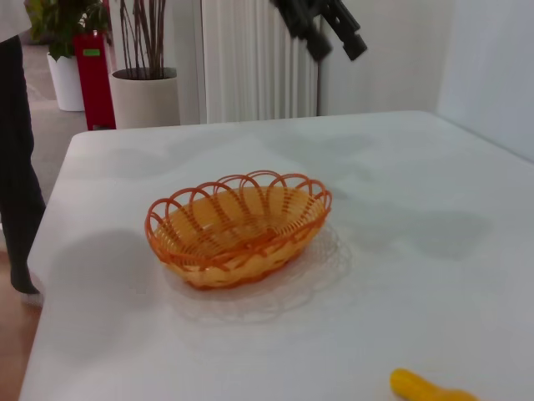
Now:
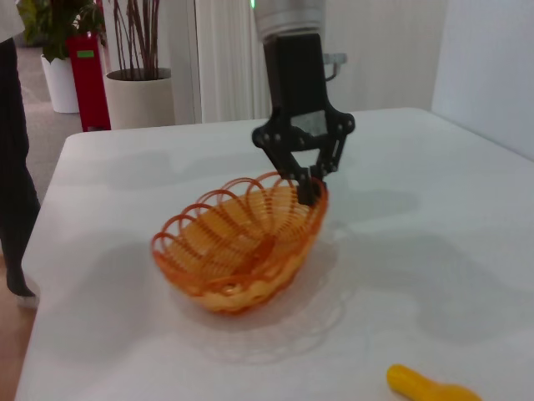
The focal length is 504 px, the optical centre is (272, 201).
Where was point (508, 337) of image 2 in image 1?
[512, 342]
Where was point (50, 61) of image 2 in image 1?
[56, 59]
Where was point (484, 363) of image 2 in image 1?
[487, 369]
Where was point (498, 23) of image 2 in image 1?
[505, 27]
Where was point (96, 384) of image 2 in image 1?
[100, 383]
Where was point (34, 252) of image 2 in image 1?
[39, 251]
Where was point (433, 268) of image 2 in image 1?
[437, 272]
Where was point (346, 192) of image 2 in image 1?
[351, 195]
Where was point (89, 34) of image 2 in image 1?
[95, 33]
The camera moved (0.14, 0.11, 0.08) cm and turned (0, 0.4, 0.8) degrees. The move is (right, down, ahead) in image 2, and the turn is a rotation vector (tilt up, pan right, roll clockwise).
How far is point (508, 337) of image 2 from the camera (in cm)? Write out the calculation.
In image 1: (512, 342)
Lens distortion: small
Without the rotation = (512, 342) rotated by (0, -0.4, -0.8) degrees = (510, 338)
Disparity in x = 510 - 508 = 2 px, too small to triangulate
Estimated depth ≈ 34.5 cm
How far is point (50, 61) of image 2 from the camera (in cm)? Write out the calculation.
In image 1: (56, 59)
Lens distortion: small
Without the rotation = (56, 59) rotated by (0, -0.4, -0.8) degrees = (50, 62)
Disparity in y = 62 - 61 = 1 px, too small to triangulate
Estimated depth ≈ 326.2 cm
